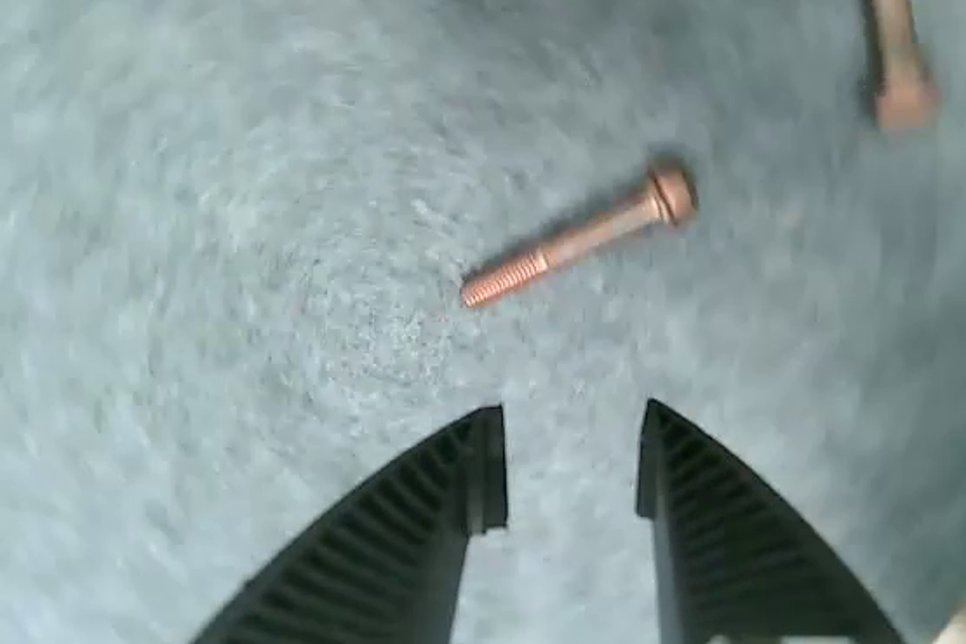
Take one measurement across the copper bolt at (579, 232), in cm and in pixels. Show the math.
True size ≈ 7.2 cm
Edge pixels: (468, 279), (690, 187)
Size in pixels = √((690 − 468)² + (279 − 187)²) = 240 px
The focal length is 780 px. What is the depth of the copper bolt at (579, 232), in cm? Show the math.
Depth = focal length × true size / size in pixels = 780 × 7.2 / 240 = 23.4 cm
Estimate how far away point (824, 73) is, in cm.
21.3
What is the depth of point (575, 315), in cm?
23.9
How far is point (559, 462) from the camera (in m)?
0.251
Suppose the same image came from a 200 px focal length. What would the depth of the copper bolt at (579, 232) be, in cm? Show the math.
Depth = focal length × true size / size in pixels = 200 × 7.2 / 240 = 6.0 cm
